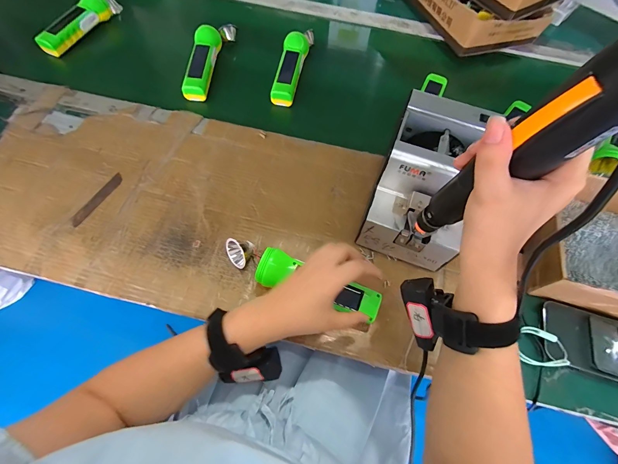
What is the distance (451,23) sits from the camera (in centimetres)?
65.4

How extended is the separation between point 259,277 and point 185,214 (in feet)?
0.567

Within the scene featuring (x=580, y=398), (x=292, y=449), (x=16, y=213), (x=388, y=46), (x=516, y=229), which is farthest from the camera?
(x=388, y=46)

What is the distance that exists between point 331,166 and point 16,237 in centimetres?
48.3

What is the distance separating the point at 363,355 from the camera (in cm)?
38.6

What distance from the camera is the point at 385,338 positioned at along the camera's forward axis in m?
0.396

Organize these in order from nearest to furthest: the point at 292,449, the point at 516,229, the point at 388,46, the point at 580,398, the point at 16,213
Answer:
the point at 516,229
the point at 292,449
the point at 580,398
the point at 16,213
the point at 388,46

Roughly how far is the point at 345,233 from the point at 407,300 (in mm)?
168

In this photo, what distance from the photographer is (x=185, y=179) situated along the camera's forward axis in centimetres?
48.2

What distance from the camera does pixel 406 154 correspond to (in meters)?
0.348

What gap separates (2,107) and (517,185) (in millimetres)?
785

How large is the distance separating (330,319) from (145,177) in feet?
1.253

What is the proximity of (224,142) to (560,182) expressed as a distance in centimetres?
47.3

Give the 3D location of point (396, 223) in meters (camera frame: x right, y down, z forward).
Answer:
(0.112, -0.011, 0.379)

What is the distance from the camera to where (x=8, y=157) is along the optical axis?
476 mm

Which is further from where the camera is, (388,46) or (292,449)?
(388,46)

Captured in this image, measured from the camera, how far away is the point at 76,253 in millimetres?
420

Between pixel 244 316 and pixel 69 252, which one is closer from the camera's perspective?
pixel 244 316

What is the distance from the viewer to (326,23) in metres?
0.842

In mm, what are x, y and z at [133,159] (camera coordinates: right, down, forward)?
(-291, -120, 492)

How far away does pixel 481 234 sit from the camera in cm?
23.1

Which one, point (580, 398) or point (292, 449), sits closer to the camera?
point (292, 449)

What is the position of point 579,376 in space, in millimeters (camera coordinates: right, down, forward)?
(347, 185, 380)
